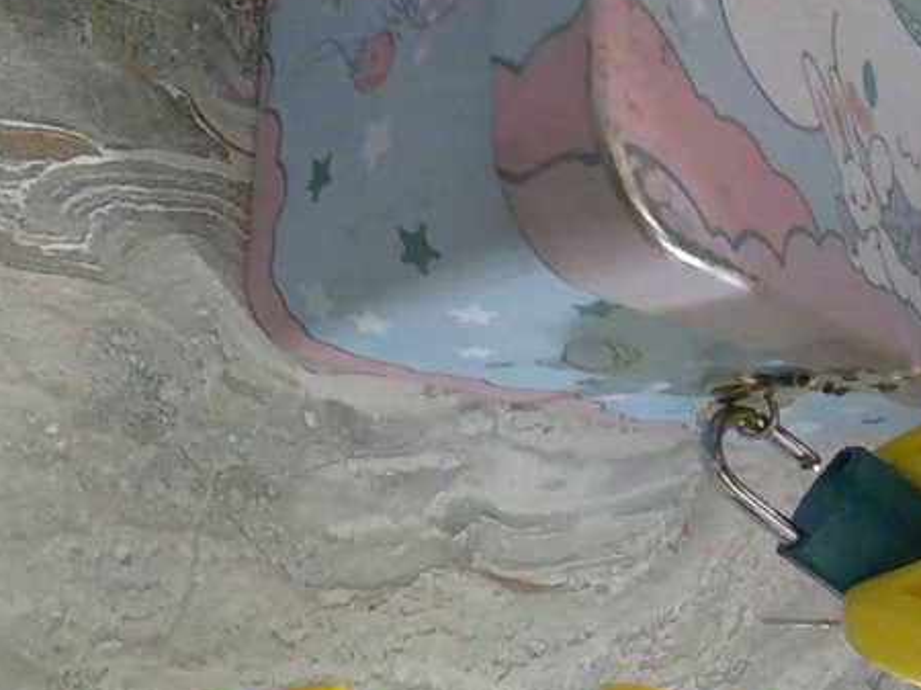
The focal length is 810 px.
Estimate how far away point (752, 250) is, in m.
0.090
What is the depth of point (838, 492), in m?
0.143
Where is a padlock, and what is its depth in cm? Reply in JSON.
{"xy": [864, 523], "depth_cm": 14.1}
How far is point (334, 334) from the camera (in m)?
0.124
